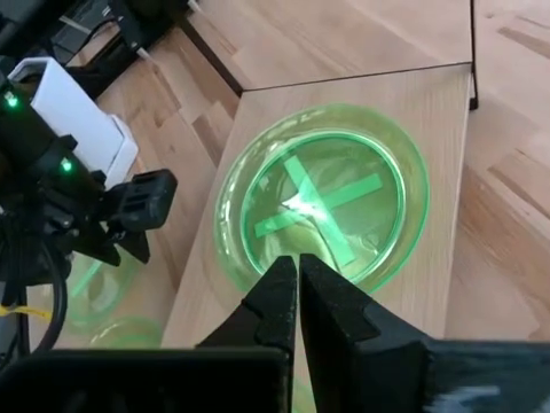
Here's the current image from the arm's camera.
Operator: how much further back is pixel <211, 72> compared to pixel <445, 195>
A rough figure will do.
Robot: 24 cm
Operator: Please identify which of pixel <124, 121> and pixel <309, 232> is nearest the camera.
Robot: pixel <309, 232>
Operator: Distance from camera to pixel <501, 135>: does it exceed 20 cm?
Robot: yep
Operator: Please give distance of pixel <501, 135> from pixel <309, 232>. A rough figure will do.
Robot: 16 cm
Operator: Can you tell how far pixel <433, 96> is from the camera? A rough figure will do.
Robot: 26 cm
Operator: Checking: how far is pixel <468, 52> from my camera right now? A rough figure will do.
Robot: 32 cm
